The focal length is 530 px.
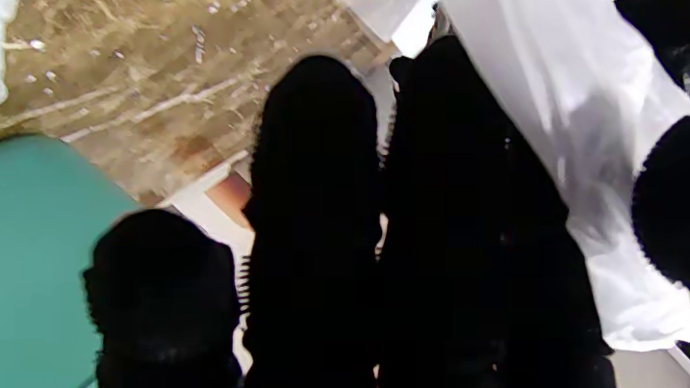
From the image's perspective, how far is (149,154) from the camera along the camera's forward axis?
533mm

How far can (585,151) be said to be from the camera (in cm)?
9.8

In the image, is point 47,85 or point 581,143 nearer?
point 581,143

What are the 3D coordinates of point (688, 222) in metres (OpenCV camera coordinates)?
(0.049, 0.004, 0.068)

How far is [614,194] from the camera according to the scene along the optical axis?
9.9 cm

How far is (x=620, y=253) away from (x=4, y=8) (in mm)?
284

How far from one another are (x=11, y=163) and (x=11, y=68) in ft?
0.203

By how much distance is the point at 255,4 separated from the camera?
1.442 ft

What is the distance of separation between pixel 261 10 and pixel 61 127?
0.176 meters

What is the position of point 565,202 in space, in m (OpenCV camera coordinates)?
(0.044, 0.002, 0.100)

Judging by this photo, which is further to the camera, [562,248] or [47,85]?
[47,85]

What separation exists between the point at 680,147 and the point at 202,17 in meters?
0.375

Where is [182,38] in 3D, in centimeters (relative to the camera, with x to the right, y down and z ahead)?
(-11.1, -10.9, 40.1)

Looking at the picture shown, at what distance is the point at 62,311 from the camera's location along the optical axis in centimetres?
30.2

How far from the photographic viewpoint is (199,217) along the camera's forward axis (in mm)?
837

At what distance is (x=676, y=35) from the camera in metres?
0.188

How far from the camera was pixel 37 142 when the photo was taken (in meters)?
0.354

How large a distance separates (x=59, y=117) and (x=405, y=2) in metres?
0.497

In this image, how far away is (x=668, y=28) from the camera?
192 millimetres

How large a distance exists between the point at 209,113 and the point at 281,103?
0.482m
